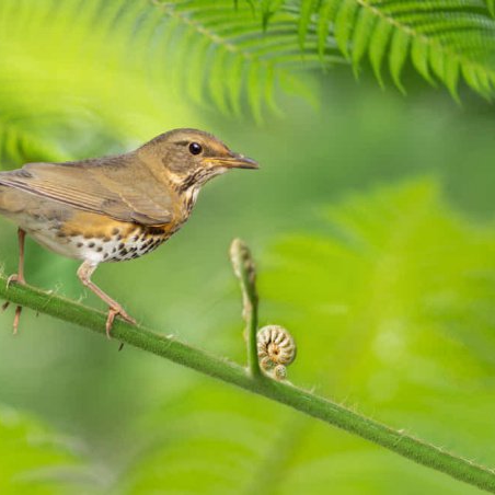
Depth estimate for the green stem seen at (249,300), please. Give it in m. A rough figure will do. Number only.
0.9
What depth does the camera see the bird seen at (103,200) at, in m? A rough figure will do. Number only.
1.1
Depth of the spot at pixel (435,322) from the viewer, in m? A rough figure will do. Number only.
1.5
What is the depth value of the spot at pixel (357,274), in m? A rough figure will do. Number only.
1.3
Tell me which of the spot at pixel (455,265) and the spot at pixel (265,358) sits nearer to the lens.
spot at pixel (265,358)
